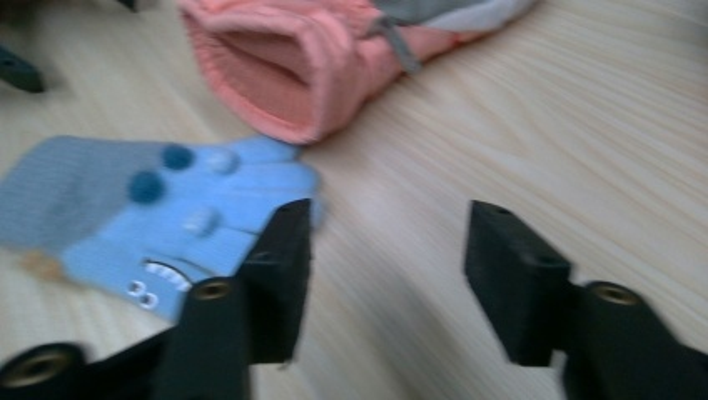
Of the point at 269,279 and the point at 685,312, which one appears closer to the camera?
the point at 269,279

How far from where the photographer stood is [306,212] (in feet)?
0.30

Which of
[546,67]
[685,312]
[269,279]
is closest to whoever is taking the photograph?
[269,279]

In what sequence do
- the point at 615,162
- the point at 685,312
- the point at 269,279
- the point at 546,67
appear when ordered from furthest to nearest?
1. the point at 546,67
2. the point at 615,162
3. the point at 685,312
4. the point at 269,279

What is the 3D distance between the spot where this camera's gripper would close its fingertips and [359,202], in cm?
4.2

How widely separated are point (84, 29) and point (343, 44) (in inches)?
8.08

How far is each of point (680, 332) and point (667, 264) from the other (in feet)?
0.08

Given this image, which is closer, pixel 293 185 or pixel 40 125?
pixel 293 185

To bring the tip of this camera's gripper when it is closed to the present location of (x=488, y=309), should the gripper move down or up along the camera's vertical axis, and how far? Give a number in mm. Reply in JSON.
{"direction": "down", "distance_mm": 19}

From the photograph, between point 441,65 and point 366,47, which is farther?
point 441,65

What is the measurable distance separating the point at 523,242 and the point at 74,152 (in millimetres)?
179

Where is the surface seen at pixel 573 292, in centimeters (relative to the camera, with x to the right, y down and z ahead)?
(4.1, 1.8, 6.8)

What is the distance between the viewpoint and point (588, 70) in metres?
0.18

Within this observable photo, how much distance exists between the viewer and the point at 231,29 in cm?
14.1

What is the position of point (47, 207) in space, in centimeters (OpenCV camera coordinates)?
(-12.3, 0.3, 14.5)

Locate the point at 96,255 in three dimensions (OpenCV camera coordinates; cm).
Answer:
(-9.8, 2.1, 13.7)

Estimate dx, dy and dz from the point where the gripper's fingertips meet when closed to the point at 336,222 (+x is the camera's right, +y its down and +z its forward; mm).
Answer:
(-16, 3, 37)

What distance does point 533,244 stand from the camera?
7.3 cm

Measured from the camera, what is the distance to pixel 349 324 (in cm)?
12.8

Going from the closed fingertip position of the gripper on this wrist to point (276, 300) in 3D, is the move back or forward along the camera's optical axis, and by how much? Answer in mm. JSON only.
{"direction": "back", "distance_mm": 44}

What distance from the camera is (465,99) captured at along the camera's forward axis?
18.0 cm

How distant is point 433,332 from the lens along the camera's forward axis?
0.12 m

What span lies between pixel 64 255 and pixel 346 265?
0.11 meters

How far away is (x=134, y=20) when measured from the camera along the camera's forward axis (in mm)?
236

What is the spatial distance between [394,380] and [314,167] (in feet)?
0.30

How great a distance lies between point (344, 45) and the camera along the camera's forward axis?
0.14 metres

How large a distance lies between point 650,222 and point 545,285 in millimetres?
111
